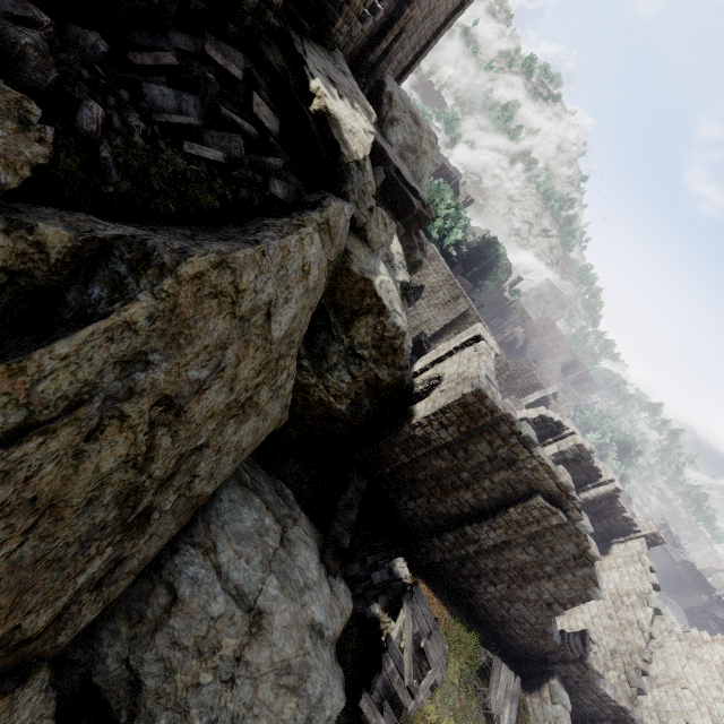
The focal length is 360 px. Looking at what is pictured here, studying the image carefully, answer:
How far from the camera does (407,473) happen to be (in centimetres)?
1472

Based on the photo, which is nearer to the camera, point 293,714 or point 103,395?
point 103,395

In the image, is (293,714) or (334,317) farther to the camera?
(334,317)

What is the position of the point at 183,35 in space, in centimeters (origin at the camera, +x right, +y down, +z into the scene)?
(-335, -614, 681)

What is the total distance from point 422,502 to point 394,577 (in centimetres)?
300

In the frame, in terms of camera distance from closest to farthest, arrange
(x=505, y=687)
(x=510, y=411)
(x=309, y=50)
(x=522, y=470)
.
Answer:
(x=309, y=50) → (x=510, y=411) → (x=522, y=470) → (x=505, y=687)

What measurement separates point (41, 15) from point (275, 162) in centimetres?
396

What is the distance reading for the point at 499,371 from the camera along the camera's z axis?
105 ft

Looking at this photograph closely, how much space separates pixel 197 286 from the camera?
190 inches

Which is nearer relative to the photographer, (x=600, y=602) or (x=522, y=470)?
(x=522, y=470)

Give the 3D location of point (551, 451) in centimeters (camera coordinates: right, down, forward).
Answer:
(1156, 549, 2208)

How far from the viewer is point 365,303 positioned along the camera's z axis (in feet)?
35.5

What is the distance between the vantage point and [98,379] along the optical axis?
13.8ft

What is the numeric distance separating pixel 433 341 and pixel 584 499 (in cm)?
1790

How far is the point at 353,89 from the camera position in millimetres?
11414

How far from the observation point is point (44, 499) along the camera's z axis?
162 inches

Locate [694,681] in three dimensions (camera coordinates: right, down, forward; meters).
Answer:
(19.00, 18.29, 20.72)

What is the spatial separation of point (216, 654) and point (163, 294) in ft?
24.5

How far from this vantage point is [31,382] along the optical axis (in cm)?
346

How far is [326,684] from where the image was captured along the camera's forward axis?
26.8 ft

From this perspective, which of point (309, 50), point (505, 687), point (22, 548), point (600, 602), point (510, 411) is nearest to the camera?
point (22, 548)

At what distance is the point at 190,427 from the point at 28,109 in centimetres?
428

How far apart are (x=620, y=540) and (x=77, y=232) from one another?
31.8 metres
